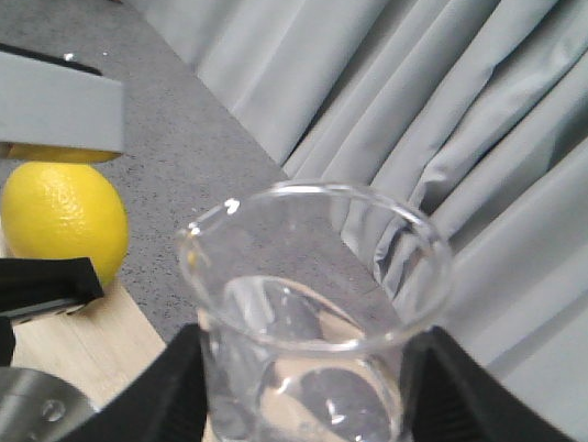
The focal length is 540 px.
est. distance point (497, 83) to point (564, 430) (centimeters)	35.4
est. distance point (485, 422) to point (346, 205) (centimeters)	7.0
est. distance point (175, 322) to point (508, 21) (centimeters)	39.8
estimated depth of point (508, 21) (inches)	19.5
